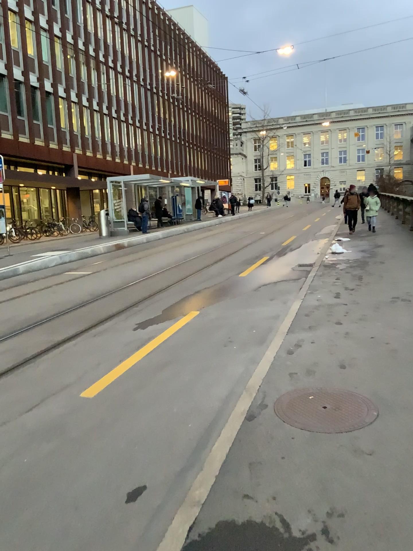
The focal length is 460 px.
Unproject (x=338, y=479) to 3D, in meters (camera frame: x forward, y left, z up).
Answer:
(2.52, -0.73, -1.16)

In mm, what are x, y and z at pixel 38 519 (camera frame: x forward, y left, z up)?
(2514, 916, -1367)

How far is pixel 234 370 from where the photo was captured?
4.45 m

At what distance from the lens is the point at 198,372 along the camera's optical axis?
4.50 meters

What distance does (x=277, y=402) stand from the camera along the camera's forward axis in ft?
11.6

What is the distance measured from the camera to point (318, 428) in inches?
122

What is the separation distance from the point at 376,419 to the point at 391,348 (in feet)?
4.65

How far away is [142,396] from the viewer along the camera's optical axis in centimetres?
405

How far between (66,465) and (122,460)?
1.21 feet

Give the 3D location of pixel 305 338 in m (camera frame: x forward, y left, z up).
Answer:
(4.97, -1.08, -0.74)

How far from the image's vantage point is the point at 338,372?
3996 millimetres

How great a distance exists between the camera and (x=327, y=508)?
231cm

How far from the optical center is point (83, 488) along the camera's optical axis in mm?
2766

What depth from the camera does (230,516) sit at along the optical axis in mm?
2312

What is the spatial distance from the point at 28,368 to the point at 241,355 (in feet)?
7.38

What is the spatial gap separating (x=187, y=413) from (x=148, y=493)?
3.32 feet
